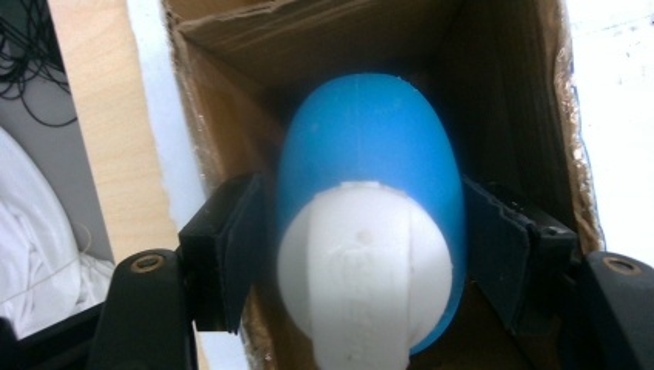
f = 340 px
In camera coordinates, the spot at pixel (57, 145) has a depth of 108 cm.
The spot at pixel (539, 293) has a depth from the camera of 7 cm.
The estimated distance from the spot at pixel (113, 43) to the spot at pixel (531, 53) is 33 cm.
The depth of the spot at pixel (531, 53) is 9 cm.
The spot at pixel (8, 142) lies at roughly 106 cm from the camera.
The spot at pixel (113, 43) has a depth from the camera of 30 cm.
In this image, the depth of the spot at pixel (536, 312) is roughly 7 cm.
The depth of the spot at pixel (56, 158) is 108 cm.
